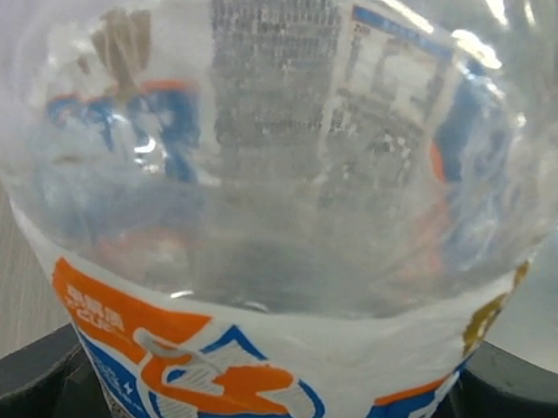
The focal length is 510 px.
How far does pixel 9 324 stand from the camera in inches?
19.51

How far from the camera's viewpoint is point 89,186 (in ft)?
0.154

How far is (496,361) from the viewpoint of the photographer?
0.283 ft

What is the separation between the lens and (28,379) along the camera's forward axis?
3.01 inches

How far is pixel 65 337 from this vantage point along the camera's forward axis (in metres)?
0.097

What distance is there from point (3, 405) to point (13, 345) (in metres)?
0.485

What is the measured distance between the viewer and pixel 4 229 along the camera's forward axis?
0.578 metres

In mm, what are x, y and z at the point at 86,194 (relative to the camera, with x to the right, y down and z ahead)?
(-18, -1, 47)

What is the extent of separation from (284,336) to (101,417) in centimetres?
7.0

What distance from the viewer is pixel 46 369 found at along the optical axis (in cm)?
8.1

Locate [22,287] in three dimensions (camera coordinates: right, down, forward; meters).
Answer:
(-0.268, 0.082, 0.528)

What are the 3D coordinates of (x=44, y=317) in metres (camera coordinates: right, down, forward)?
(-0.235, 0.108, 0.506)

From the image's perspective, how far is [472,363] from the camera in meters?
0.085

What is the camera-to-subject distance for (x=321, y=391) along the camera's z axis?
46mm
